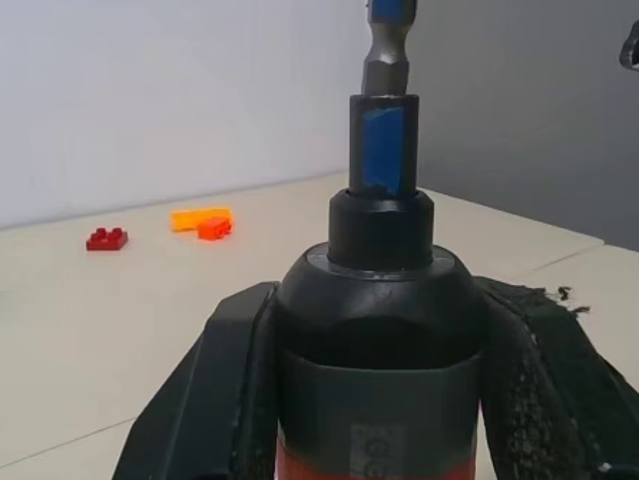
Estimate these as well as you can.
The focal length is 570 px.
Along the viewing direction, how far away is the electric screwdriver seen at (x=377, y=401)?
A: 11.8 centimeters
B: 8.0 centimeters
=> B
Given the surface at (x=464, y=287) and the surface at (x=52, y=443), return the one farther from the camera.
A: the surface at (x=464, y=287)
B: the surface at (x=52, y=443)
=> B
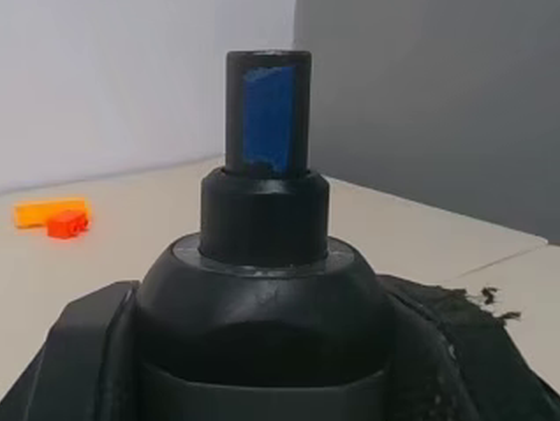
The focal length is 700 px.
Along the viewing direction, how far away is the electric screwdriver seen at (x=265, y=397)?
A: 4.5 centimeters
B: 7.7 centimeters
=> B
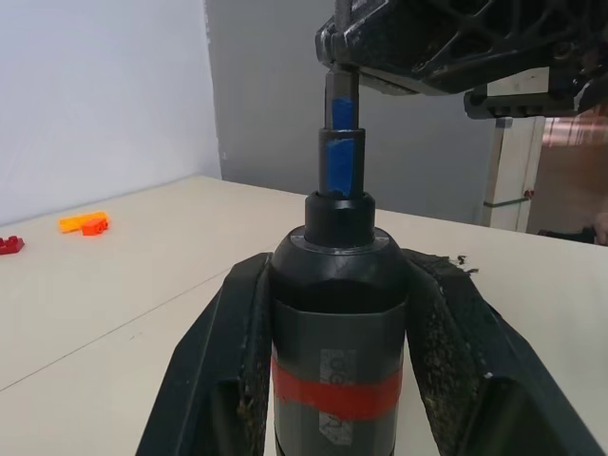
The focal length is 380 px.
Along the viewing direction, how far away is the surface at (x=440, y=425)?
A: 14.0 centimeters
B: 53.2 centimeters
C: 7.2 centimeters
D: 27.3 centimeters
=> C
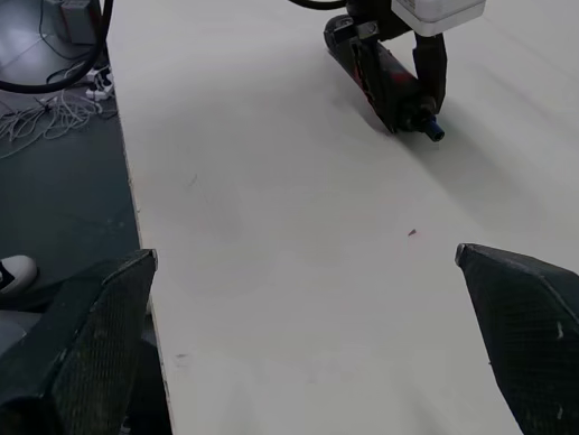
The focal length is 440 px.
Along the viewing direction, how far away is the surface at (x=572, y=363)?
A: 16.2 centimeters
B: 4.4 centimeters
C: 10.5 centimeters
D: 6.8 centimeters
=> D
